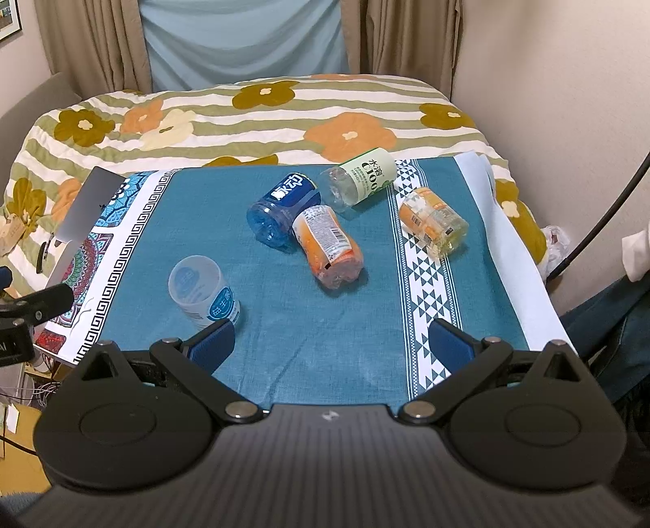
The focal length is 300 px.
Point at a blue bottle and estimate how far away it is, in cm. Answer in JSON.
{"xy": [271, 215], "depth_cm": 34.8}
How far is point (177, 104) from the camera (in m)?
1.07
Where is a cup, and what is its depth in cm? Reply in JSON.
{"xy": [197, 284], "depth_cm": 28.9}
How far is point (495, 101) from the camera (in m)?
0.94
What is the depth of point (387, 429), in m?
0.05
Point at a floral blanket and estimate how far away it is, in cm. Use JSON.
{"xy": [317, 118], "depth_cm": 95.3}
